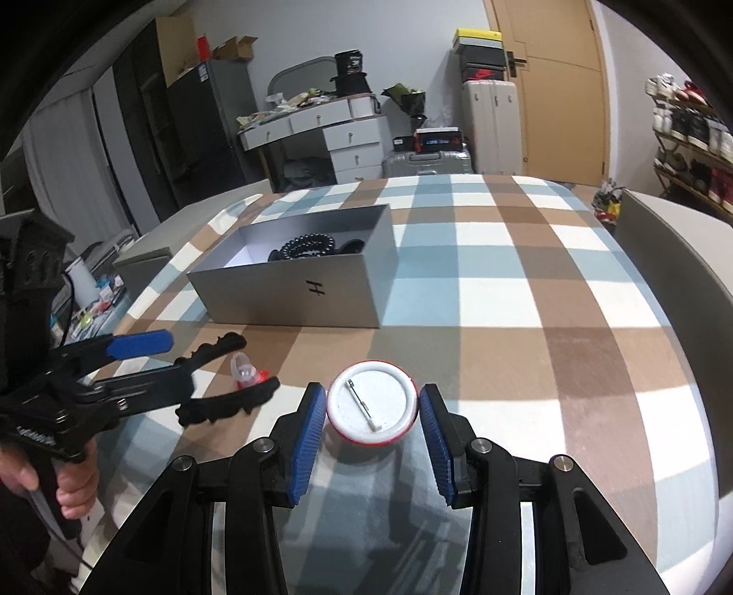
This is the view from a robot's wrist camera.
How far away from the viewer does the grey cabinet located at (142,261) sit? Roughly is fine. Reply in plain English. Looking through the camera, the grey cabinet located at (142,261) is about 472mm away.
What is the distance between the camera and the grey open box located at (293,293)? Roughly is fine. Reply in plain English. In this image, the depth of the grey open box located at (293,293) is roughly 210mm.
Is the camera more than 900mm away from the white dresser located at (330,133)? yes
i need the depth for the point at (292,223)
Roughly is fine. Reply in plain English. From the lens, the point at (292,223) is about 275mm away.
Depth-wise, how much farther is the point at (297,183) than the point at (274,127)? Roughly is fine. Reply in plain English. The depth of the point at (297,183) exceeds that of the point at (274,127) by 401mm.
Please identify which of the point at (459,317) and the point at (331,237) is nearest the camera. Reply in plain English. In this photo, of the point at (459,317) and the point at (331,237), the one closer to the camera is the point at (459,317).
